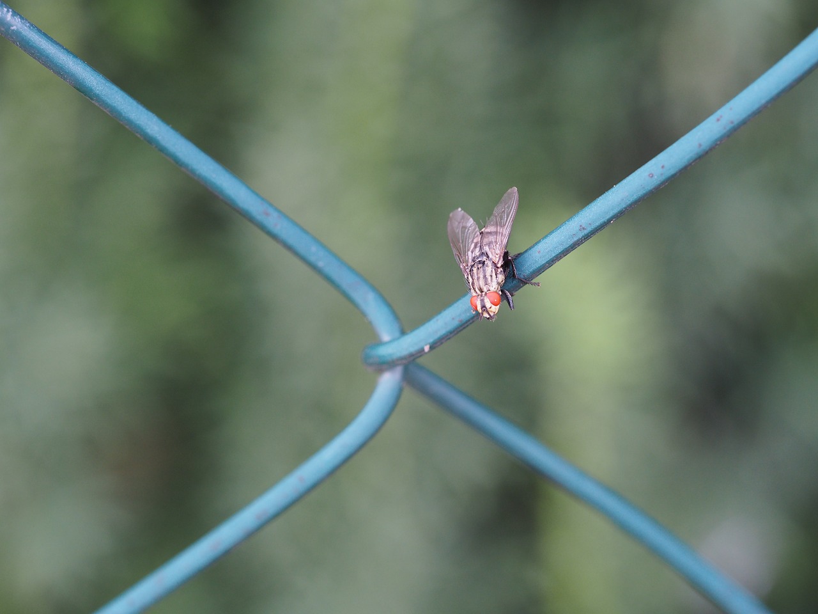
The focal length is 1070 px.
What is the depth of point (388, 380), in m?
0.092
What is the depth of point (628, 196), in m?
0.075
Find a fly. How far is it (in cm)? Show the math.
Pixel: (486, 254)
Edge pixels: (487, 318), (505, 192)
Apparent size = √((505 − 487)² + (318 − 192)²) = 127 px
True size ≈ 1.2 cm
Depth = focal length × true size / apparent size = 1070 × 1.2 / 127 = 10.1 cm
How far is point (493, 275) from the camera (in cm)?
9.8
